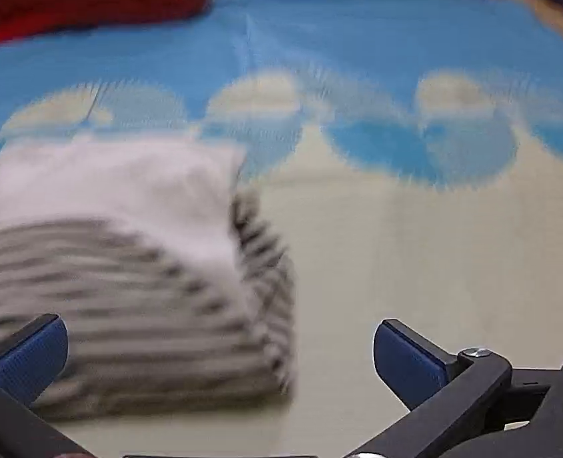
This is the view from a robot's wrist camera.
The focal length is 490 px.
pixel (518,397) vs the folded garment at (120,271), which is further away the folded garment at (120,271)
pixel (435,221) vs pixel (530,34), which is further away pixel (530,34)
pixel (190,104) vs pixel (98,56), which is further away pixel (98,56)
